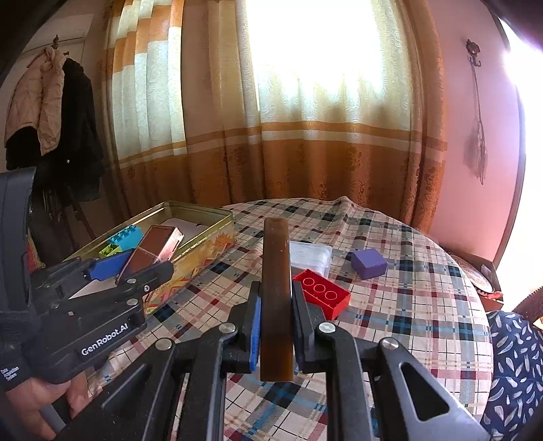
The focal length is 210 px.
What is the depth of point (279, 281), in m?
0.111
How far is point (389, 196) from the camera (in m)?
0.613
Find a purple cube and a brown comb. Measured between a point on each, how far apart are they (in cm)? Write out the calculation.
Purple cube: at (369, 263), depth ≈ 24.6 cm
Brown comb: at (275, 288), depth ≈ 10.9 cm
Gap in the image plane ≈ 12.1 cm
Depth gap = 24.6 - 10.9 = 13.7 cm
Distance = √(gap in the image plane² + depth gap²) = √(12.1² + 13.7²) = 18.3 cm
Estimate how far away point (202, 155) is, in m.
0.747
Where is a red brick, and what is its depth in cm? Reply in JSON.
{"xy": [322, 293], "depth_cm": 20.9}
